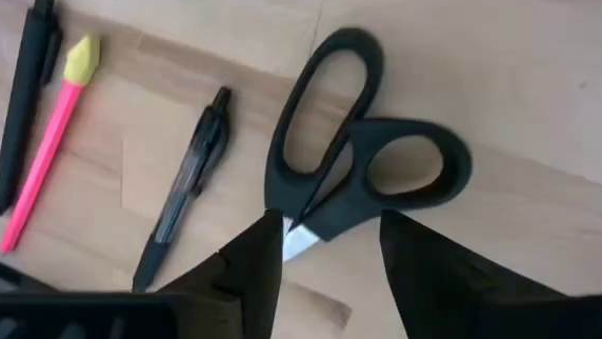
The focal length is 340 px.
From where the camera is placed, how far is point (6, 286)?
0.755 feet

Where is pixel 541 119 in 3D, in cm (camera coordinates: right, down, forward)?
(8.0, -1.7, 11.4)

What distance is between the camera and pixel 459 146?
12.1 centimetres

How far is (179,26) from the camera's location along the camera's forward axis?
136 millimetres

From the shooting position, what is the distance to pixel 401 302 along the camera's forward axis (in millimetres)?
90

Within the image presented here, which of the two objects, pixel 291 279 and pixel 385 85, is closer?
pixel 385 85

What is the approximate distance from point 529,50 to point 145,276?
20.0cm

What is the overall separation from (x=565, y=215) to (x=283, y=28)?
12.2 cm

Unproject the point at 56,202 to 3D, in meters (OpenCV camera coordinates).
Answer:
(-0.142, 0.019, 0.196)

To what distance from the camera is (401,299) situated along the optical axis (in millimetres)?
89

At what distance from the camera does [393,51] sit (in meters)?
0.118

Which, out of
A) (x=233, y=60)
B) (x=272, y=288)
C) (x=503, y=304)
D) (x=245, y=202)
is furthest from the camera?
(x=245, y=202)

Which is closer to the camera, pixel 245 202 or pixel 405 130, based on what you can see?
pixel 405 130

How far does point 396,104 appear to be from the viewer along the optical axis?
0.124 meters

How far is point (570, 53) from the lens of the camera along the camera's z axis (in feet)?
0.343

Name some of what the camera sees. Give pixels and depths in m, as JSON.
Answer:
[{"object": "pen", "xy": [183, 192], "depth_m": 0.158}]

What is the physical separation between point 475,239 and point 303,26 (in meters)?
0.105

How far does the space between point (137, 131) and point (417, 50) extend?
0.127 m
